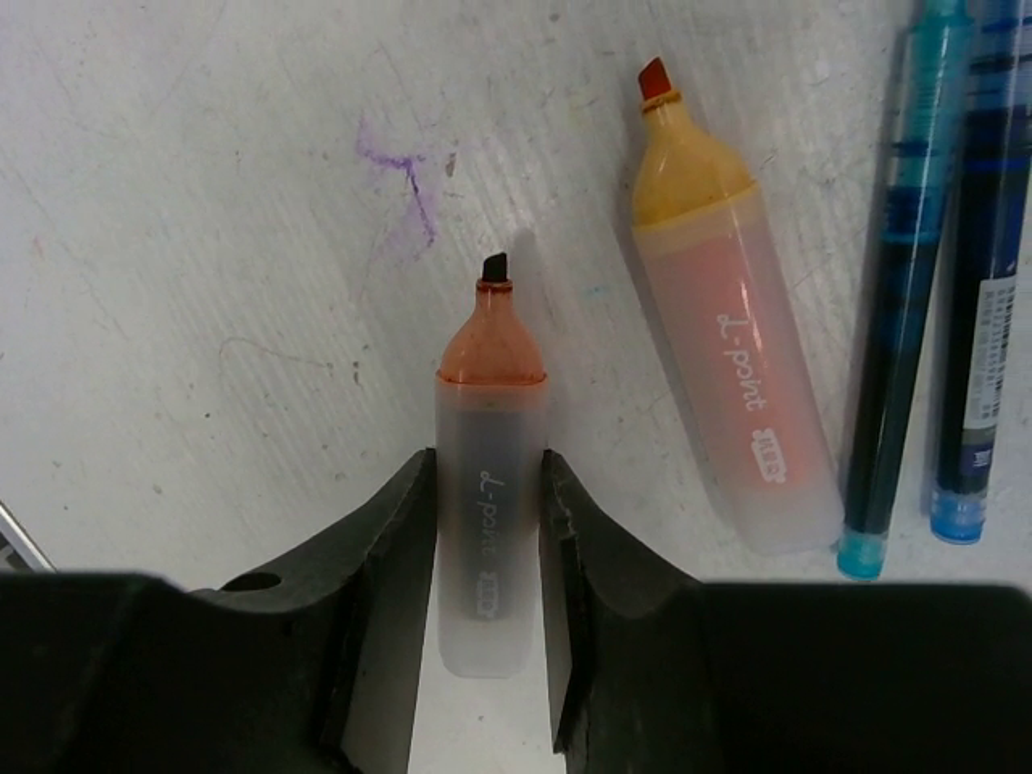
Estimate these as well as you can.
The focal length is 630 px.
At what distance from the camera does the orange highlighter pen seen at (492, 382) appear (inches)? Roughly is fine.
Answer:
5 in
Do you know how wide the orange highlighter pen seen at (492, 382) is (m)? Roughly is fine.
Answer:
0.02 m
